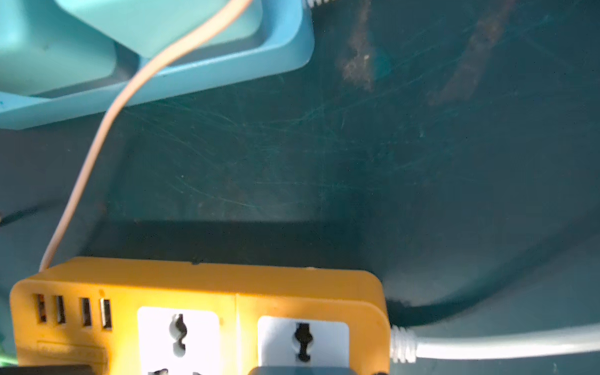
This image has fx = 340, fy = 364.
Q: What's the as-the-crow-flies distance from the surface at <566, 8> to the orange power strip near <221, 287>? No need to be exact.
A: They're about 16 cm apart.
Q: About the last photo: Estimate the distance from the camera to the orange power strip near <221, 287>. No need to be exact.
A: About 13 cm.
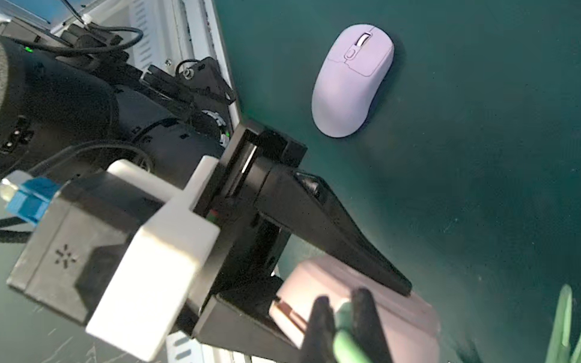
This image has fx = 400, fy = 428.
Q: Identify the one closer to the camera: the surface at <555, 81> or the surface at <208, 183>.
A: The closer one is the surface at <208, 183>.
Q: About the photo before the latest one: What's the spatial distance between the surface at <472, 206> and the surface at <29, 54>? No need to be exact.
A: I get 16 cm.
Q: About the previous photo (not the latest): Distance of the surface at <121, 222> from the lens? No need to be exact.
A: Close to 16 cm.
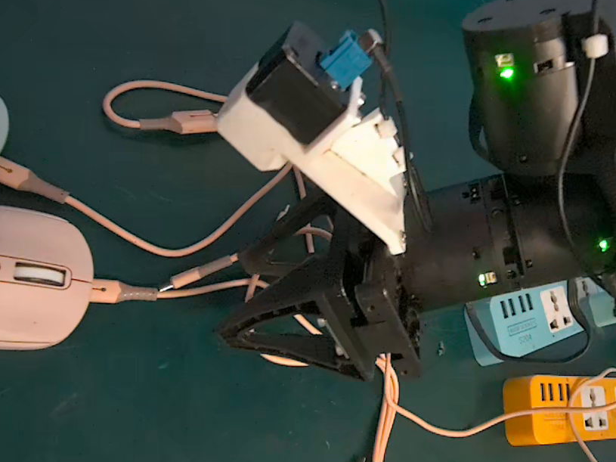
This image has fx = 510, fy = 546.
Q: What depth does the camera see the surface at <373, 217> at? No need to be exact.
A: Roughly 21 cm from the viewpoint.
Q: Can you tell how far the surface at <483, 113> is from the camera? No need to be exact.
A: Roughly 18 cm from the viewpoint.
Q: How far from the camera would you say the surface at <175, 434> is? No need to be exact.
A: 29 cm from the camera.
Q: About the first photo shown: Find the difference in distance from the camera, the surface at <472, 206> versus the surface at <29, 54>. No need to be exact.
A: That's about 5 cm.
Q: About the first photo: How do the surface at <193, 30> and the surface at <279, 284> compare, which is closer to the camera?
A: Pretty sure it's the surface at <193, 30>.
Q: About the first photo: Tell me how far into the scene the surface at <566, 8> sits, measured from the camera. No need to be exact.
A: The camera is 13 cm from the surface at <566, 8>.
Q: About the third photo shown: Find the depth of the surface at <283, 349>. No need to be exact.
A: It's about 26 cm away.
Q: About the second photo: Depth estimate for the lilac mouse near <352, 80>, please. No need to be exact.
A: 37 cm, roughly.
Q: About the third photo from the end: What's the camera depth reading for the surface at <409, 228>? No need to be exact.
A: Approximately 15 cm.
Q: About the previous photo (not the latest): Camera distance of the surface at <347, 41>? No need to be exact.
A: It's about 39 cm away.
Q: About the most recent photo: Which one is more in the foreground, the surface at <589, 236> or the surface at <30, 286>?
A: The surface at <589, 236> is the nearer one.
